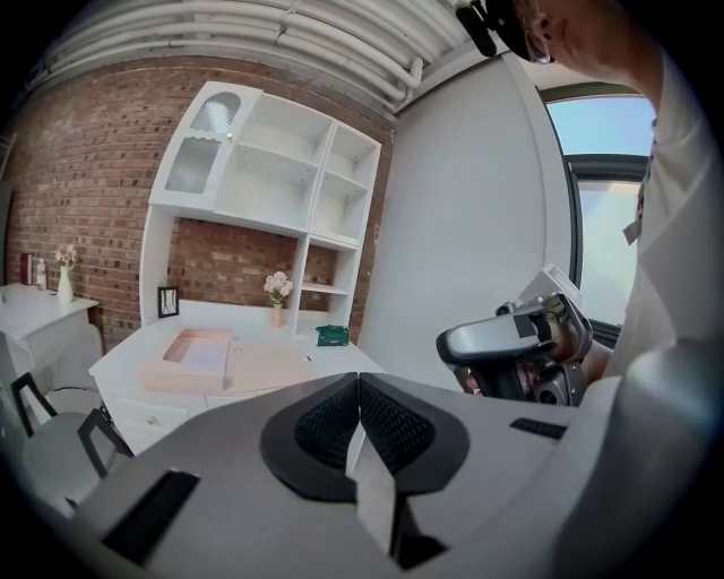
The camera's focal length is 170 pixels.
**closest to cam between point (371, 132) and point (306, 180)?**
Point (306, 180)

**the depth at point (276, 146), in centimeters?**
75.6 centimetres

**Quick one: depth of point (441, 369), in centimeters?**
80.9 centimetres

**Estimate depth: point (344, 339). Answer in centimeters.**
81.4 centimetres

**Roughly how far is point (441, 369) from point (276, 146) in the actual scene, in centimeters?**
155.5 centimetres

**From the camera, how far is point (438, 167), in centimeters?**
89.2 centimetres

